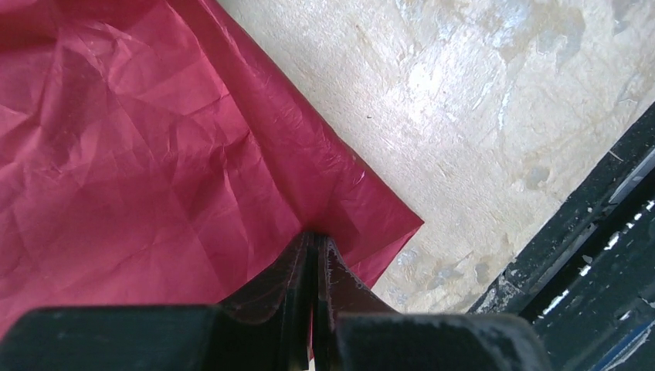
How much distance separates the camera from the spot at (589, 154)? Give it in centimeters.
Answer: 16.6 centimeters
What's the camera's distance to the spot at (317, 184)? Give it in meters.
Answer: 0.148 meters
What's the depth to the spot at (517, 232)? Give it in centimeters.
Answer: 17.6 centimeters
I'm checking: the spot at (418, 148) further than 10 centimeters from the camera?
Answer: yes
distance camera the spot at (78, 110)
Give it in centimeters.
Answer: 13.4 centimeters
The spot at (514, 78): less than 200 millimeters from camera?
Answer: yes
